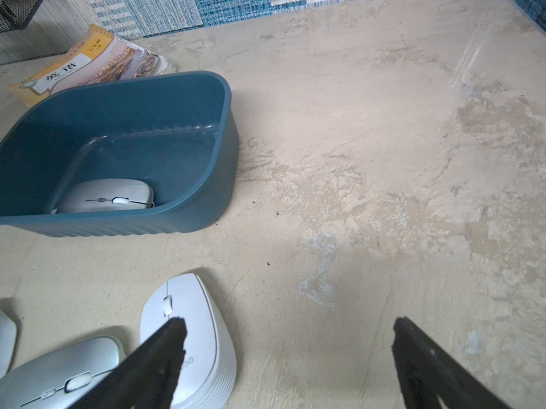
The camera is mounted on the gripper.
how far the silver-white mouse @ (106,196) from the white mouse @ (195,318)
16.1 cm

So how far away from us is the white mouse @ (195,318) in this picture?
17.8 cm

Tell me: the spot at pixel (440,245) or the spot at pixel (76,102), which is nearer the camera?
The spot at pixel (440,245)

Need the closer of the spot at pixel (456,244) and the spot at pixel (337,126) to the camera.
The spot at pixel (456,244)

